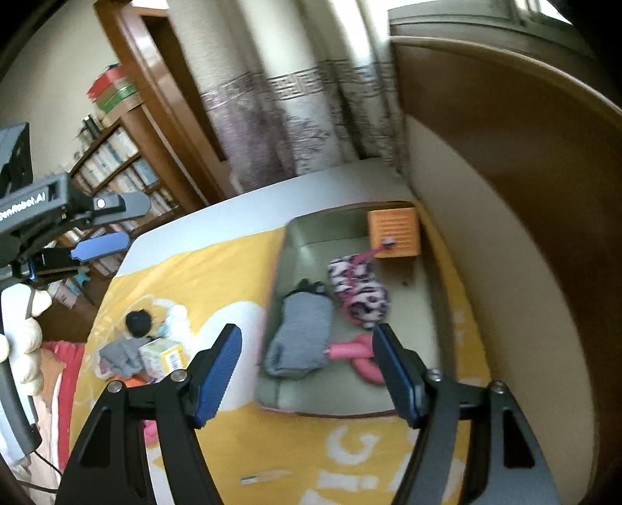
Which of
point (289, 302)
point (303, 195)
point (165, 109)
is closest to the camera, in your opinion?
point (289, 302)

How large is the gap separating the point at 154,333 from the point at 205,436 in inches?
8.40

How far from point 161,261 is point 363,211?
45.1 centimetres

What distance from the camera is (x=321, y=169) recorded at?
0.494 m

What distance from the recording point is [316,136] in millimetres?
406

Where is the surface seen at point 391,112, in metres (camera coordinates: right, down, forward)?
(0.119, -0.213, 0.267)

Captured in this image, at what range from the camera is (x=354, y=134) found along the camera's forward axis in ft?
1.390

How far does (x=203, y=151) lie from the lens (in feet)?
4.361

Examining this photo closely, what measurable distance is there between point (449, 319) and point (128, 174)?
1741 millimetres

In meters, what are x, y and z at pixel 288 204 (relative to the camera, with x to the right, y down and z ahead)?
(-0.035, -0.118, 0.452)

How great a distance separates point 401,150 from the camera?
12.70 inches

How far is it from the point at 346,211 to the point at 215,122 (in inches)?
15.05

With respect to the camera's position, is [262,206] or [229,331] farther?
[262,206]

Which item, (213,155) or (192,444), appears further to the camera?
(213,155)

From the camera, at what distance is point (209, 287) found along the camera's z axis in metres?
0.371

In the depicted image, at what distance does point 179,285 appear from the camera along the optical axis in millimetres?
400

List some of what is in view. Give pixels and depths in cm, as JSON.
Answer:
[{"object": "grey rag", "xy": [119, 356], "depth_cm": 23.8}, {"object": "orange cube", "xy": [393, 232], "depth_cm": 24.2}, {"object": "grey sock", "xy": [301, 334], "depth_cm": 22.5}, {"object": "yellow cloth", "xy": [194, 280], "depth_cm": 39.4}, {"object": "grey tray", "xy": [439, 311], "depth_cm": 22.8}, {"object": "black ball", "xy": [138, 323], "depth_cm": 33.4}]

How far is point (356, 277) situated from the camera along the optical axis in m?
0.251
